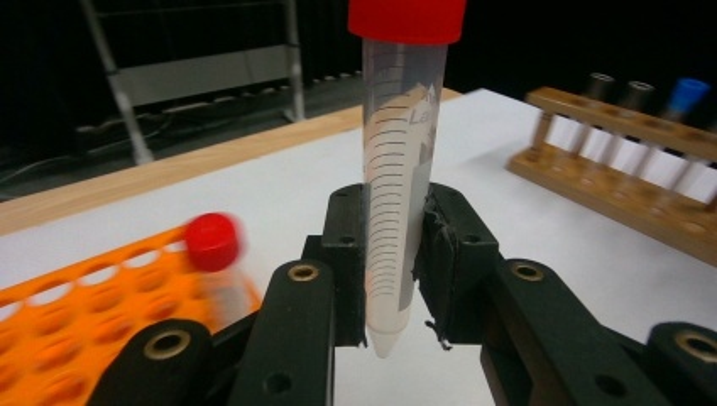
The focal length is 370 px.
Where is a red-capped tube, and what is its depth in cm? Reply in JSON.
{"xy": [406, 21], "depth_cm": 5.8}
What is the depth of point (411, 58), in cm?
6.1
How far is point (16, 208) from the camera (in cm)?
35.6
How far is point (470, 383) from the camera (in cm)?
20.8
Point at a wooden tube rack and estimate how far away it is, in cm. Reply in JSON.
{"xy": [665, 215], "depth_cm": 31.5}
